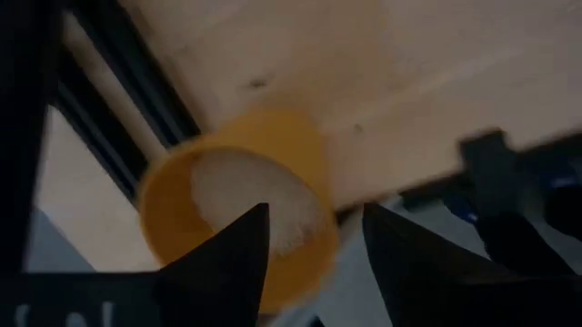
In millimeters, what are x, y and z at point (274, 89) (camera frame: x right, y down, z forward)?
(-12, -51, 198)

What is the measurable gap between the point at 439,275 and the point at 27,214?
12.4 cm

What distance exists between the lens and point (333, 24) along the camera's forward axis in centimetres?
17.4

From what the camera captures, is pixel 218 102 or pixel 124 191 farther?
pixel 124 191

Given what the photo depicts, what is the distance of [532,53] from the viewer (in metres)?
0.166

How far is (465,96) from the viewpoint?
0.182 metres

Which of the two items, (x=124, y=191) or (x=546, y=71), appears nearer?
(x=546, y=71)

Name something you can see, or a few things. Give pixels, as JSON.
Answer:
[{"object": "small orange cup", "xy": [238, 202]}]

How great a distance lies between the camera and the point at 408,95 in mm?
187

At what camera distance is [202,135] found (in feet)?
0.726

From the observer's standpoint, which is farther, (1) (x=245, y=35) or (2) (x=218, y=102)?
(2) (x=218, y=102)

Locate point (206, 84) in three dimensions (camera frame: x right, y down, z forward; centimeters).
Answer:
(-5.9, -5.7, 20.2)

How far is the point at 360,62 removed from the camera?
7.16 inches

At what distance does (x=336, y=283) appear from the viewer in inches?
10.44

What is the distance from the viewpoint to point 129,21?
0.610 feet

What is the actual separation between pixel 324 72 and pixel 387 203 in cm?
10.8

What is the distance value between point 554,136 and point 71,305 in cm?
24.6

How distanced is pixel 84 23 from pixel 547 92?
287 millimetres
